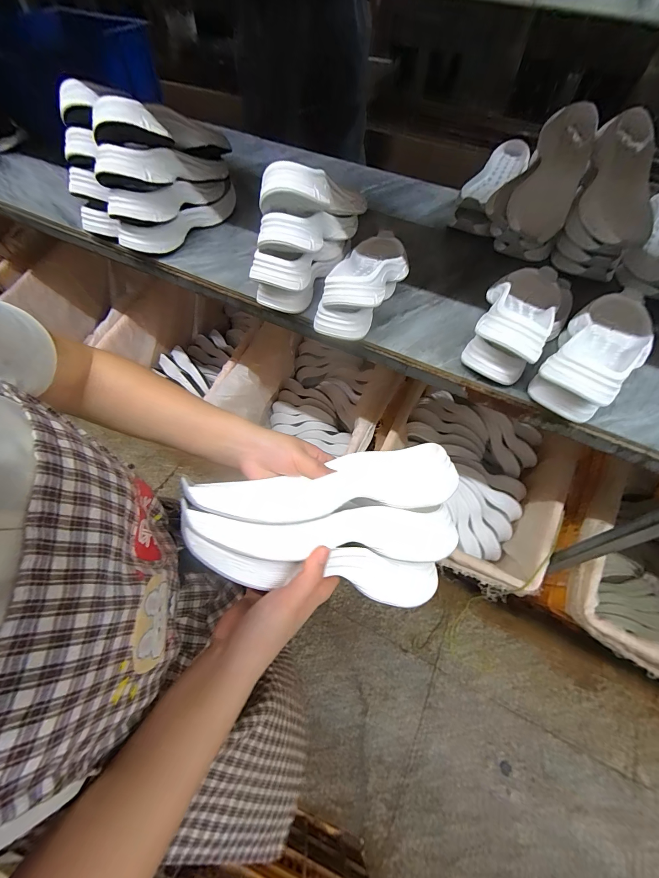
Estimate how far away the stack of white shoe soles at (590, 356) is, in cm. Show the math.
Edge pixels: (639, 295), (554, 414)
True size ≈ 21.3 cm
Apparent size = sqrt((639 - 554)^2 + (414 - 295)^2) = 146 px
Focal length ≈ 340 px
Depth = focal length * true size / apparent size = 340 * 21.3 / 146 = 49.6 cm
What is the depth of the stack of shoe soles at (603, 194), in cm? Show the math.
Edge pixels: (646, 110), (583, 278)
True size ≈ 34.3 cm
Apparent size = sqrt((646 - 583)^2 + (278 - 110)^2) = 179 px
Depth = focal length * true size / apparent size = 340 * 34.3 / 179 = 65.2 cm
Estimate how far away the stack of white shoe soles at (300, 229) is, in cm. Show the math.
Edge pixels: (324, 171), (262, 305)
True size ≈ 24.1 cm
Apparent size = sqrt((324 - 262)^2 + (305 - 171)^2) = 148 px
Depth = focal length * true size / apparent size = 340 * 24.1 / 148 = 55.4 cm
